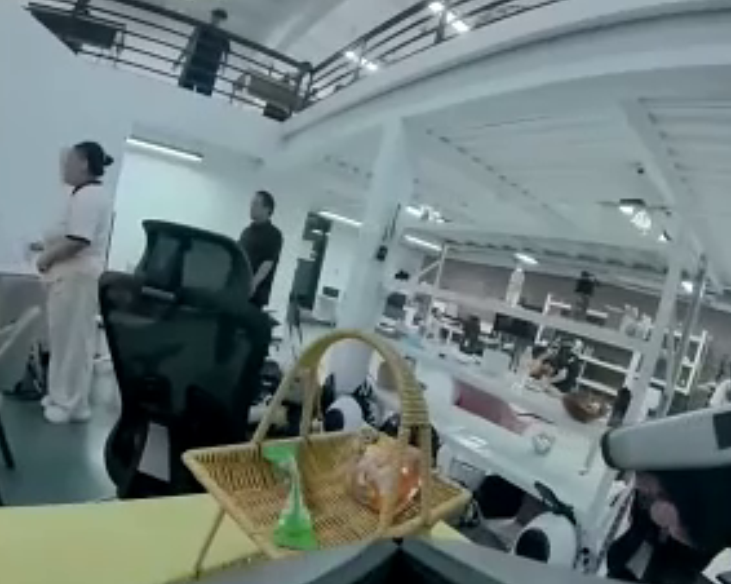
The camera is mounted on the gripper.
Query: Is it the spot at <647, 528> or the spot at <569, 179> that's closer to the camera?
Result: The spot at <647, 528>.
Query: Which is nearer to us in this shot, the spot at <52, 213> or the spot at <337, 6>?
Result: The spot at <52, 213>.
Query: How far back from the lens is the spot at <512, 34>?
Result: About 2.00 meters.
